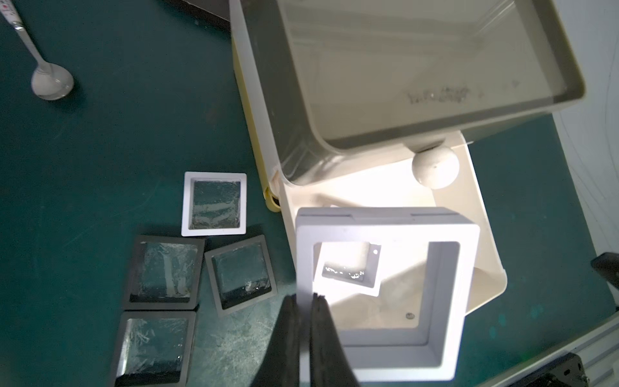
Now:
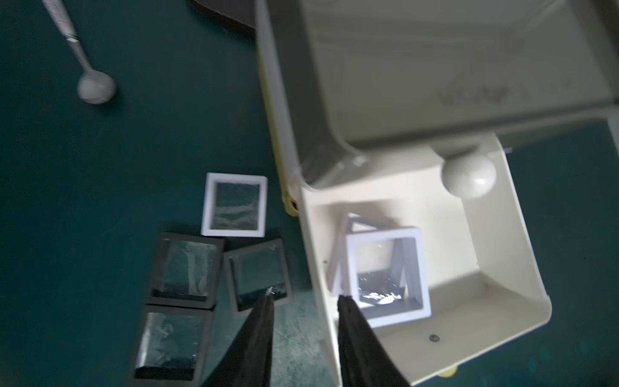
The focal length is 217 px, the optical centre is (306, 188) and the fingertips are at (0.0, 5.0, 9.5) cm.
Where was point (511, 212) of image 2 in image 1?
[473, 198]
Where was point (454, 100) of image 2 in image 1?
[420, 98]
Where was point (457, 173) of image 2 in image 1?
[426, 166]
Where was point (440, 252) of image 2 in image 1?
[411, 239]
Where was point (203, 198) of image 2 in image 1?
[181, 198]
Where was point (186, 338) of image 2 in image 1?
[170, 341]
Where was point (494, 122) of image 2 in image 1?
[456, 119]
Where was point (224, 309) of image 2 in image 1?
[208, 308]
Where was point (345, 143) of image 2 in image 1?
[324, 142]
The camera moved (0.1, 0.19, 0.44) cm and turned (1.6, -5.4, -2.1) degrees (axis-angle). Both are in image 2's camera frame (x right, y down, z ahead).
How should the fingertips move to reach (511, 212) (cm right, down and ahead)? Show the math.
Match in image 1: (473, 198)
Lens distortion: small
Corrected for the turn = (473, 198) rotated by (-1.6, 5.4, 2.1) degrees = (508, 212)
Disparity in x = 508 - 511 = -3 px, too small to triangulate
Depth by eye ~ 19.5 cm
Right of the camera = (x - centre x) * depth / focal length = (511 - 306) * 19.5 / 217 = 18.4 cm
Down from the camera = (y - centre y) * depth / focal length = (212 - 188) * 19.5 / 217 = 2.2 cm
From the fingertips = (right, down, depth) - fingertips = (18.4, 2.2, 19.5) - (0.0, 5.0, 9.5) = (18.4, -2.8, 10.0) cm
Between the fingers? no
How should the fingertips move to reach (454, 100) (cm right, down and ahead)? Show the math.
Match in image 1: (420, 98)
Lens distortion: small
Corrected for the turn = (420, 98) rotated by (-1.6, 5.4, 2.1) degrees = (449, 105)
Disparity in x = 449 - 454 = -5 px, too small to triangulate
Depth by eye ~ 9.6 cm
Right of the camera ~ 6.5 cm
Down from the camera ~ -3.6 cm
From the fingertips = (right, down, depth) - fingertips = (6.5, -3.6, 9.6) - (0.0, 5.0, 9.5) = (6.5, -8.6, 0.1) cm
Between the fingers? no
